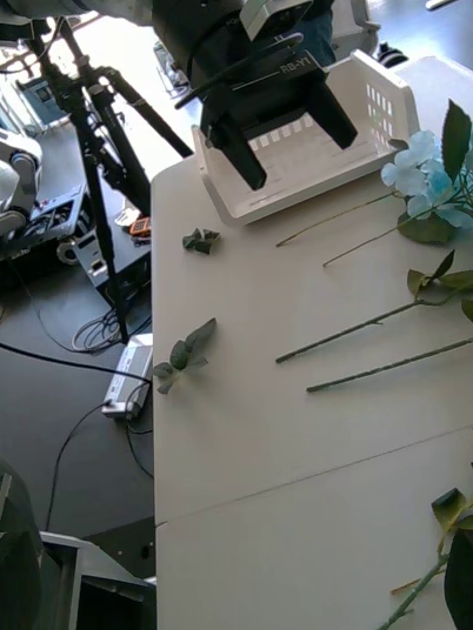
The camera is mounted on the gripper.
Query: What's the depth to the tripod at [98, 139] (cm)?
Result: 114.5
Query: the depth at the table at [260, 457] (cm)?
Result: 53.0
Query: Please identify which of the point at [425, 222] and the point at [125, 175] is nearest the camera.
Result: point at [425, 222]
Query: Which is the more distant of the point at [257, 456] and the point at [92, 368]?
Result: point at [92, 368]
